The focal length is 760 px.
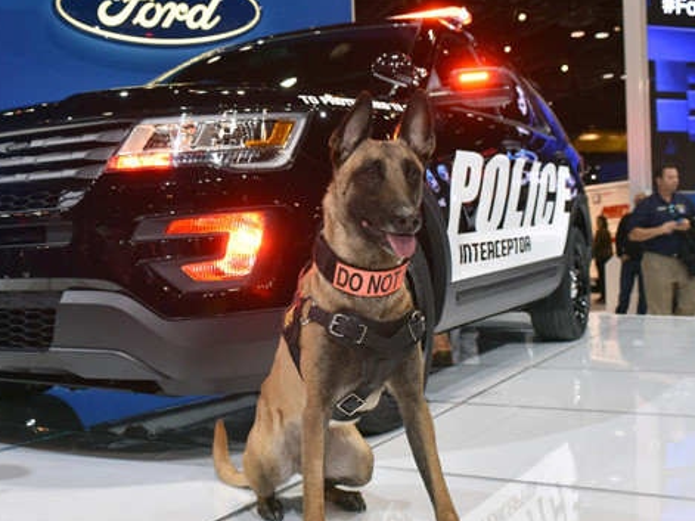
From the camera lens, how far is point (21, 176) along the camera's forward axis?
8.10 ft

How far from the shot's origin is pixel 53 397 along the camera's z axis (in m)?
3.82

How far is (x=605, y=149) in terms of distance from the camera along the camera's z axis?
872 inches

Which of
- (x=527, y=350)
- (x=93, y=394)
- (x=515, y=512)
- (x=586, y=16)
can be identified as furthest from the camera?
(x=586, y=16)

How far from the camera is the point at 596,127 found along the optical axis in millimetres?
22313

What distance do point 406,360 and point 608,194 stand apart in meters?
12.1

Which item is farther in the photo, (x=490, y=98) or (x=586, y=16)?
(x=586, y=16)

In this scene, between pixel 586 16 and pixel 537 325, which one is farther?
pixel 586 16

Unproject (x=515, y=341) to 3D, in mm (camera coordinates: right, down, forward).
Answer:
(1159, 561, 5331)

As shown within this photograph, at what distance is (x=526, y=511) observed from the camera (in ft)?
6.67

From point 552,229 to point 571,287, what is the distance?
2.32 feet

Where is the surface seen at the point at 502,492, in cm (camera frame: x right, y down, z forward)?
(44, 66, 220)

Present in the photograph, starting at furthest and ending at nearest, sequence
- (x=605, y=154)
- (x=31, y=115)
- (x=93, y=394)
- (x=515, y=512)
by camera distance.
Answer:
(x=605, y=154)
(x=93, y=394)
(x=31, y=115)
(x=515, y=512)

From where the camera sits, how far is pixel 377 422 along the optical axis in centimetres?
279

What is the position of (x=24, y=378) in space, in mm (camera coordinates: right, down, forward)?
(-1083, 396, 2503)

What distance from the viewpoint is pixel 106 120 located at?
2.41 metres

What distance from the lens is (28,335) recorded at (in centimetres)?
246

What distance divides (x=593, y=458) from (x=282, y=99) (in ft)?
5.06

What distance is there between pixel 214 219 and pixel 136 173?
0.93 feet

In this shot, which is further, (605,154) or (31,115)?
(605,154)

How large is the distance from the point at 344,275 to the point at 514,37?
1462cm

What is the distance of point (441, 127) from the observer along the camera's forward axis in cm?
313

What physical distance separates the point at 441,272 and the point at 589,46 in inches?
592
